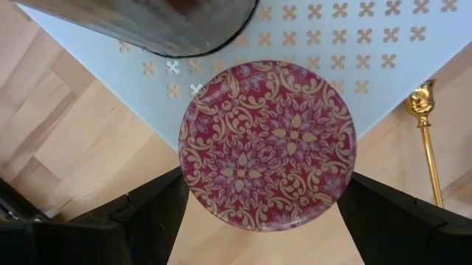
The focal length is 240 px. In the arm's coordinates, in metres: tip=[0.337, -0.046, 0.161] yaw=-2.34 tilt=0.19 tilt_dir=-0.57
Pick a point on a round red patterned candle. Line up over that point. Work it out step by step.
Round red patterned candle: at (267, 146)
Where the gripper would land: (260, 176)
Error right in the picture ≈ 0.001 m
Error up in the picture ≈ 0.019 m
Picture right, in the arm's axes = (cos(yaw), sin(yaw)) = (cos(-2.34), sin(-2.34)) = (-0.696, -0.718)
Picture up, in the arm's axes = (-sin(yaw), cos(yaw)) = (0.718, -0.696)
Move = error right × picture right + error up × picture up = 0.001 × (-0.696, -0.718) + 0.019 × (0.718, -0.696) = (0.013, -0.014) m
Target = tip + move = (0.337, -0.046) + (0.013, -0.014) = (0.350, -0.060) m
Distance to move = √(0.013² + (-0.014)²) = 0.019 m
Already lined up (within 0.02 m)? 0.019 < 0.02, so yes
